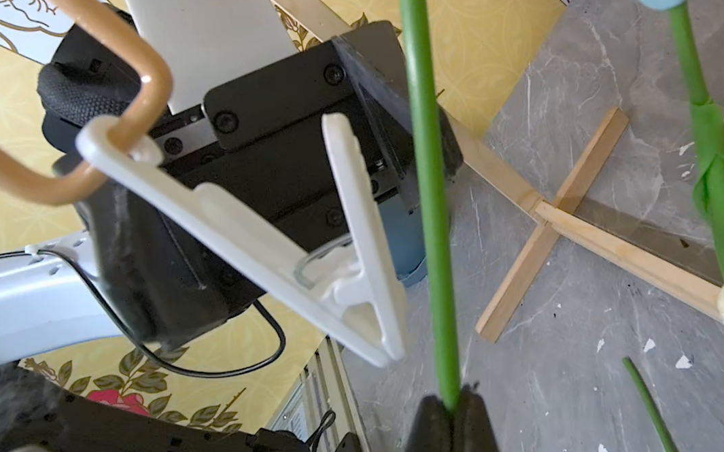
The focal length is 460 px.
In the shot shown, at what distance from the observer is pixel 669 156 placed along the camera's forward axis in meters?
0.389

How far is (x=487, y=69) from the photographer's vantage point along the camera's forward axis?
72.2 centimetres

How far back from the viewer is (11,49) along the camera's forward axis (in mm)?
597

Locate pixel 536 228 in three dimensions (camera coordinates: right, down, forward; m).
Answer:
(0.187, 0.002, 0.467)

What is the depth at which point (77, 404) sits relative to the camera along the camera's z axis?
0.434 metres

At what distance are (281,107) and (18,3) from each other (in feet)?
1.989

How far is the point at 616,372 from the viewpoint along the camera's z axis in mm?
353

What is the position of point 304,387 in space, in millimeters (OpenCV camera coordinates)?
(-80, 230, 793)

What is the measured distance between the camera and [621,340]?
0.360 metres

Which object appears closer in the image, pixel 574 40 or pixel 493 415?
pixel 493 415

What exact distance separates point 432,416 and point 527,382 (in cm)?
37.6

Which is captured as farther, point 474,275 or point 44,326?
point 474,275

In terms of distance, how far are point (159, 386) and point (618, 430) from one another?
662mm

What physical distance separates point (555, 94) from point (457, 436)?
59.5 cm

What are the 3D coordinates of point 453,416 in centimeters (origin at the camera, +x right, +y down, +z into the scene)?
(1.8, 3.2, 8.8)

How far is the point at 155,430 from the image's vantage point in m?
0.455

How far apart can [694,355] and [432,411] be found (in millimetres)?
317

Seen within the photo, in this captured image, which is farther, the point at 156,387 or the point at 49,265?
the point at 156,387

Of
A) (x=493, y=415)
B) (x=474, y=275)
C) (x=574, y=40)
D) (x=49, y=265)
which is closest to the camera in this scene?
(x=49, y=265)

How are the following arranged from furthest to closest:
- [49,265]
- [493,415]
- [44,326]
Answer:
[493,415] > [44,326] > [49,265]

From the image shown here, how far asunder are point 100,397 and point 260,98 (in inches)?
29.40

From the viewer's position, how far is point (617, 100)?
477 millimetres

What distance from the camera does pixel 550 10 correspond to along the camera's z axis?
71.1 centimetres
